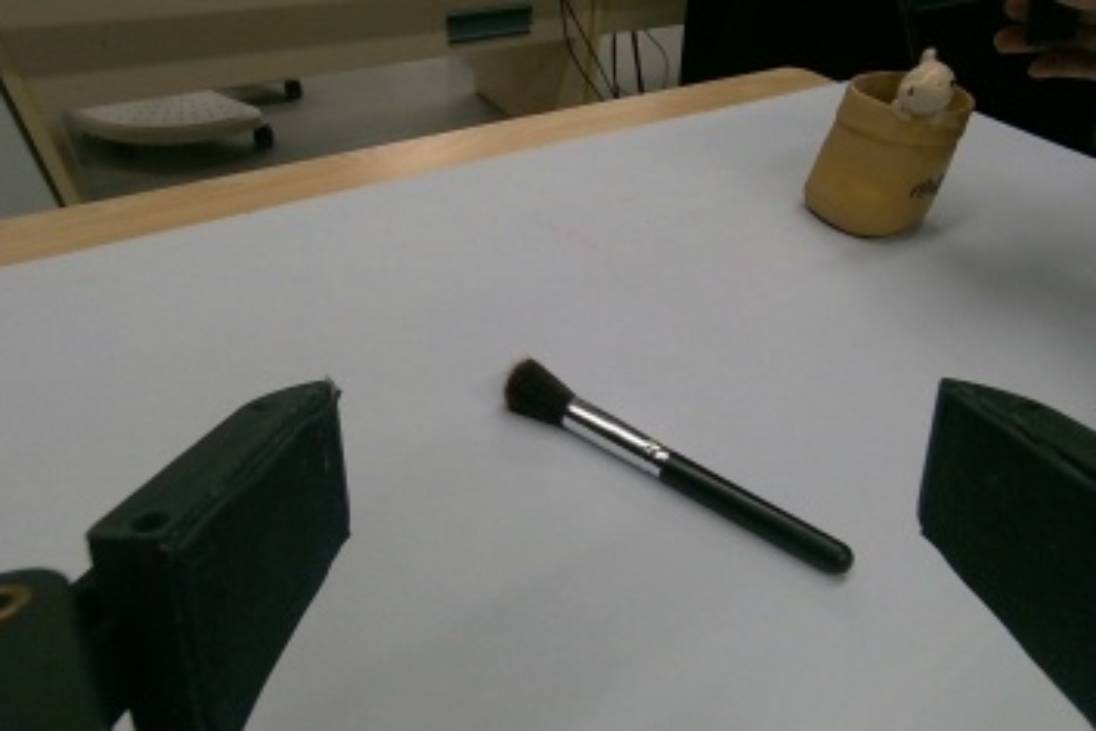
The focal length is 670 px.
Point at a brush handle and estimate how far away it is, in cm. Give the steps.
Position in the image: (685, 475)
Edges: (661, 464), (849, 566)
Size in pixels = sqrt((849 - 661)^2 + (566 - 464)^2) = 214 px
Physical size ≈ 7.4 cm
Distance = focal length * physical size / size in pixels = 670 * 7.4 / 214 = 23.2 cm
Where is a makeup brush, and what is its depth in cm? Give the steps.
Position in the image: (537, 394)
Edges: (508, 377), (839, 572)
Size in pixels = sqrt((839 - 508)^2 + (572 - 377)^2) = 384 px
Physical size ≈ 14.5 cm
Distance = focal length * physical size / size in pixels = 670 * 14.5 / 384 = 25.3 cm
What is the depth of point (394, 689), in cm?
20.0
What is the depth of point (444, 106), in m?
2.049
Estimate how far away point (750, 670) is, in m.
0.210
